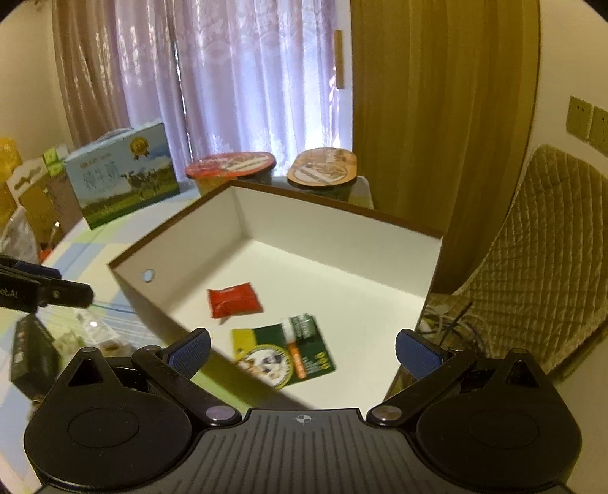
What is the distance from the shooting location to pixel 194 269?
1.403ft

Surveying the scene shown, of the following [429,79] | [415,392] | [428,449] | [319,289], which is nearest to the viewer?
[428,449]

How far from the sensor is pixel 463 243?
78.2 cm

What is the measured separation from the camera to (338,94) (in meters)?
1.194

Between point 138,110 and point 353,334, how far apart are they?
1.701 m

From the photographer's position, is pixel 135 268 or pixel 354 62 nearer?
pixel 135 268

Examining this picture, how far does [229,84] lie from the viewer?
4.037 ft

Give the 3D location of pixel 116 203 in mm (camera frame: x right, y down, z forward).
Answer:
(-465, -150, 589)

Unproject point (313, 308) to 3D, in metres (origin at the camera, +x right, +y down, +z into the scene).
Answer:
(0.014, 0.061, 0.373)

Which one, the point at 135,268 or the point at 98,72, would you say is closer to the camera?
the point at 135,268

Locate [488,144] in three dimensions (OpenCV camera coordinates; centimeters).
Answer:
(47.8, -30.4, 57.2)

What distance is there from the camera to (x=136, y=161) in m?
0.561

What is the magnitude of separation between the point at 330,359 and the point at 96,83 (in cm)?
198.5

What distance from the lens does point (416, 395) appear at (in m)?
0.063

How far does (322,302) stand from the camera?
382 millimetres

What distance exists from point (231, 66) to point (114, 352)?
1418mm

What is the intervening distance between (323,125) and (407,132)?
831 mm

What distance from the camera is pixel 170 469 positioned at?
3.7cm

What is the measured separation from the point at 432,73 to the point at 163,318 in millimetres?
679

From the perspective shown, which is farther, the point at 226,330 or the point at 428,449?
the point at 226,330

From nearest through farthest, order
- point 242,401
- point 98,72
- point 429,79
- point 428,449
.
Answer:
1. point 428,449
2. point 242,401
3. point 429,79
4. point 98,72

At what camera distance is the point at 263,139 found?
1399mm

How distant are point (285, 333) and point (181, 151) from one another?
4.873ft
